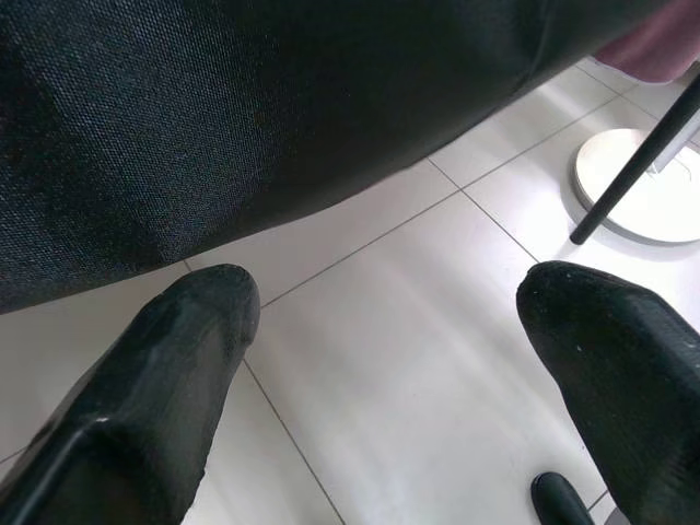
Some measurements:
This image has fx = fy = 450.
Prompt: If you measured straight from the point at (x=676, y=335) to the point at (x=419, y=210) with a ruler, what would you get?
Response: Approx. 81.5cm

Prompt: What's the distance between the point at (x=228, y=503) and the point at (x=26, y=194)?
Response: Approx. 64.6cm

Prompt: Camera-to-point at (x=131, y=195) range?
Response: Approx. 10.2cm

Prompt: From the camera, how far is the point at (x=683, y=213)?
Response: Approx. 87.0cm

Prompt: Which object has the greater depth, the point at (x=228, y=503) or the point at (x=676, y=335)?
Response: The point at (x=228, y=503)

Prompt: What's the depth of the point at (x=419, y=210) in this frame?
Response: Approx. 86.7cm

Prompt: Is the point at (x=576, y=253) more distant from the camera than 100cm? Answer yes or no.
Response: No

